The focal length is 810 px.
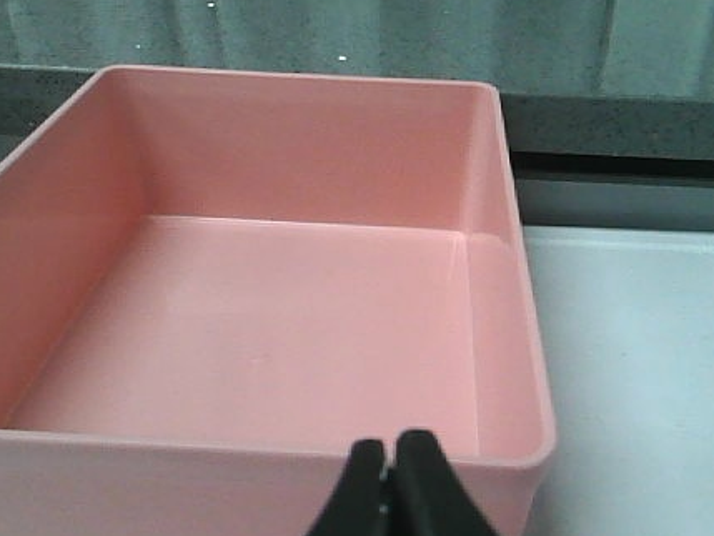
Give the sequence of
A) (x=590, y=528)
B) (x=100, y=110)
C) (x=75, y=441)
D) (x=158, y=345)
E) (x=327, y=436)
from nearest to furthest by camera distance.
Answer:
(x=75, y=441) → (x=590, y=528) → (x=327, y=436) → (x=158, y=345) → (x=100, y=110)

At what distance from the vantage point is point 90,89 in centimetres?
46.5

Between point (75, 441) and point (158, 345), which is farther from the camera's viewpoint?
point (158, 345)

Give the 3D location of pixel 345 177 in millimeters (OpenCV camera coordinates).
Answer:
(-7, -58, 517)

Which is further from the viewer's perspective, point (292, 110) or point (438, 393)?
point (292, 110)

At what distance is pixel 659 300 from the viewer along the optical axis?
18.51 inches

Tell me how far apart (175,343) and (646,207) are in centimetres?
31.3

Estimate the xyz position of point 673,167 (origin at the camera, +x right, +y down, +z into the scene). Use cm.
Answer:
(20.2, -6.4, 51.4)

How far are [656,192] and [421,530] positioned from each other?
48.2 centimetres

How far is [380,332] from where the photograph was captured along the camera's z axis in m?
0.44

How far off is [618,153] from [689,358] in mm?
146

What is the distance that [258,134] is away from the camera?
507 mm

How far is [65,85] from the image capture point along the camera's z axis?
0.53 meters

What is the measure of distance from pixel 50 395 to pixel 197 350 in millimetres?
71

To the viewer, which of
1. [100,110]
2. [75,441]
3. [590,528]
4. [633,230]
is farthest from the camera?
[633,230]

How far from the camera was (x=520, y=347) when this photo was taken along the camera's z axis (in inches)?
11.40

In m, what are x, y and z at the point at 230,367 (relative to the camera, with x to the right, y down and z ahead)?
(-0.063, 0.050, 0.412)

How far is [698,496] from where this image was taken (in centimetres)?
34.2

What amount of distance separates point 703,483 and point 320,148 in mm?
289

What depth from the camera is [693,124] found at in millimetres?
491

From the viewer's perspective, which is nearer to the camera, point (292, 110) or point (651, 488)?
point (651, 488)

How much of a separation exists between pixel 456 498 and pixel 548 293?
39.5 centimetres

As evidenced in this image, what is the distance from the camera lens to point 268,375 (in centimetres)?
40.5
